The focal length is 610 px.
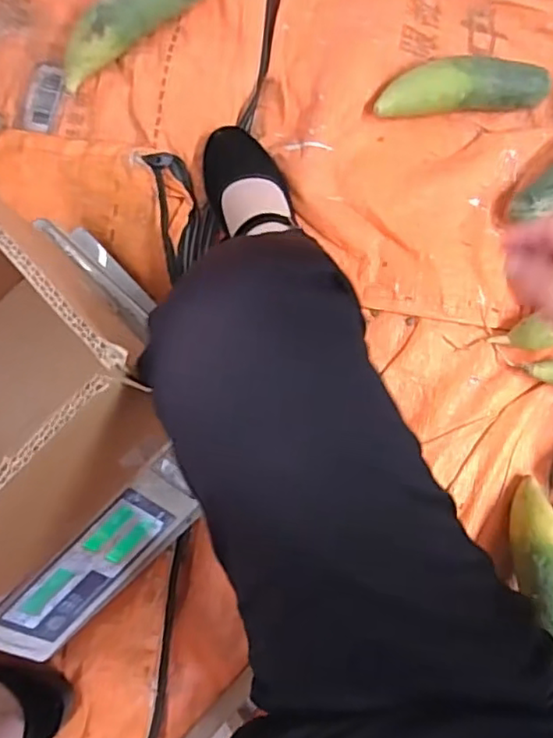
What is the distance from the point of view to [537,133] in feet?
2.443

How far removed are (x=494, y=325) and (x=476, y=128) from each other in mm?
245

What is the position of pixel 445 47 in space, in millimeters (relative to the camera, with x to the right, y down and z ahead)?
(207, -390, 737)

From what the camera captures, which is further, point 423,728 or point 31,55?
point 31,55

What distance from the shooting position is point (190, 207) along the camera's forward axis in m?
0.700

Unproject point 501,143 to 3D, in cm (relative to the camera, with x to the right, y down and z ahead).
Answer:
(27.5, -27.4, 73.4)

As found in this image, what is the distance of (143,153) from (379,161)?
272 mm

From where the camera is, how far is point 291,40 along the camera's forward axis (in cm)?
72.8

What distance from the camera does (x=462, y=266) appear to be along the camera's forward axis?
0.724 metres

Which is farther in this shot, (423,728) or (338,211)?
(338,211)

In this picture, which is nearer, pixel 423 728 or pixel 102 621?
pixel 423 728

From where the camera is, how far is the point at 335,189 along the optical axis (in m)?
0.728

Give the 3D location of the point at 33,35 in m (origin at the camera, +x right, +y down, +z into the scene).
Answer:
(-0.278, -0.385, 0.733)

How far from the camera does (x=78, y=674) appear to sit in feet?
2.215

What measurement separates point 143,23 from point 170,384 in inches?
23.28

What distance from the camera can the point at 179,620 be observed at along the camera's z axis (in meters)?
0.680

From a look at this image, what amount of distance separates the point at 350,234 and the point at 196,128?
8.46 inches

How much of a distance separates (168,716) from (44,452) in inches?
20.42

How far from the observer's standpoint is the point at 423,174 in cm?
72.4

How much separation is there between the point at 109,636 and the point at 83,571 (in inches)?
3.85

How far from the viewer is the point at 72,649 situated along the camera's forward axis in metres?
0.677
